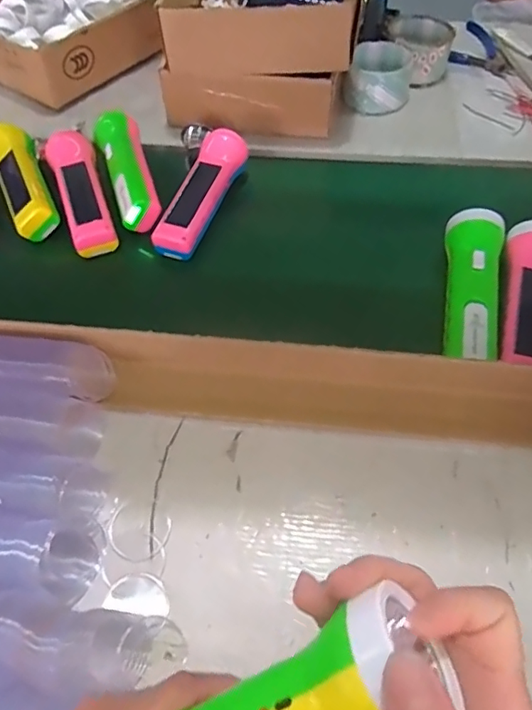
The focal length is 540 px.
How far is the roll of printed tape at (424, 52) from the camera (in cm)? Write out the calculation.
Edge pixels: (418, 14), (418, 87)
Real size ≈ 9.5 cm
Size in the image = 87 - 14 = 73 px
Depth = focal length × real size / size in the image = 540 × 9.5 / 73 = 70.3 cm
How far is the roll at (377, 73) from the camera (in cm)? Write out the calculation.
Edge pixels: (378, 40), (378, 115)
Real size ≈ 9.4 cm
Size in the image = 115 - 40 = 75 px
Depth = focal length × real size / size in the image = 540 × 9.4 / 75 = 67.7 cm
